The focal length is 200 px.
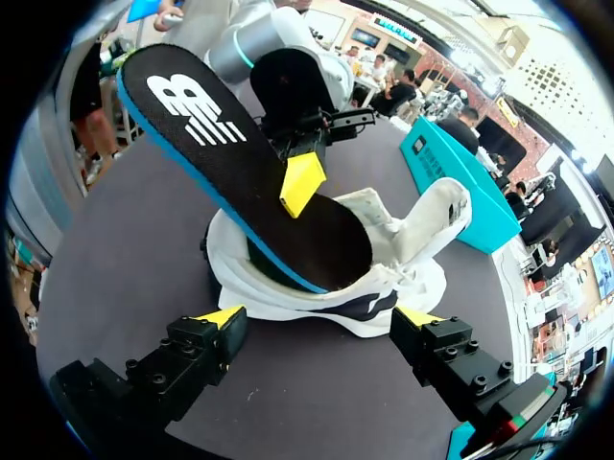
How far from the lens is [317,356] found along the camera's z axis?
0.183 metres

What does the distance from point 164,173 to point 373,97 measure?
292.9cm

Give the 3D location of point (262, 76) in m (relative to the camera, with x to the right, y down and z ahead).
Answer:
(-0.052, -0.144, 0.134)

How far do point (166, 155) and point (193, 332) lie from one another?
0.331 meters

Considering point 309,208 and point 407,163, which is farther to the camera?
point 407,163

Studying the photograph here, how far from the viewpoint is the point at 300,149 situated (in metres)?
0.138

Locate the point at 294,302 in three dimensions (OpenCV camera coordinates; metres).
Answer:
(-0.019, 0.048, 0.138)

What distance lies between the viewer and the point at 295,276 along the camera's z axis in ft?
0.374

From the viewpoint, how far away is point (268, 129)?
0.177 meters

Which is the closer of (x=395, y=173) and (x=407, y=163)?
(x=395, y=173)

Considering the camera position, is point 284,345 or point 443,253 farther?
point 443,253

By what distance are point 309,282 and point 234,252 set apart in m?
0.052

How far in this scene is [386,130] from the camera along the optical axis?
66.0 cm

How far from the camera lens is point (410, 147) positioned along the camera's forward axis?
533mm

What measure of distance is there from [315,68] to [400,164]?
452mm

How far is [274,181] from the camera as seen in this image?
0.364ft

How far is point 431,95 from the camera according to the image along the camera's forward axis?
3456 millimetres

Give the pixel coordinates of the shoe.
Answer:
(403,249)
